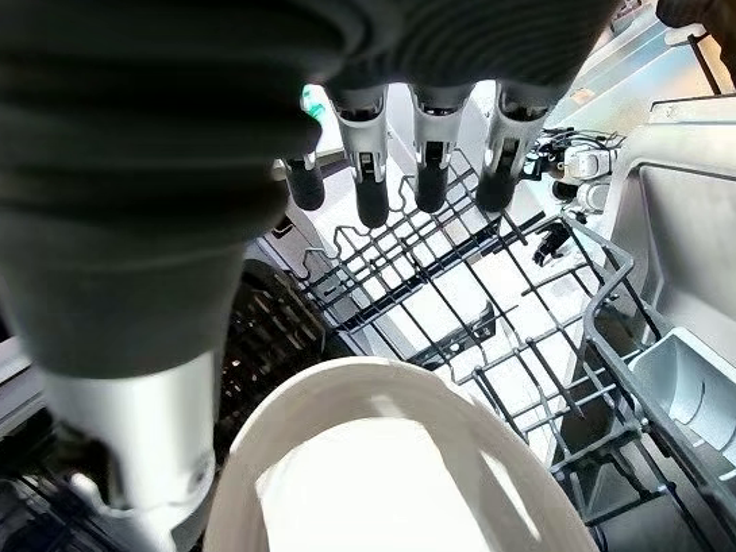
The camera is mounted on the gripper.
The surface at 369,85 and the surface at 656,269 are 0.379 m apart.
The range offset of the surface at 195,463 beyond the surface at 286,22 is 0.032 m.
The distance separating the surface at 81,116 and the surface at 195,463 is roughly 0.064 m.
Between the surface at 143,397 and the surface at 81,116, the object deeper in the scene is the surface at 143,397.
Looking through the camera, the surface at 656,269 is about 0.367 m away.
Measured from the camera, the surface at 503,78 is 0.080 m away.
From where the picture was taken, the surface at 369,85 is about 0.082 m away.
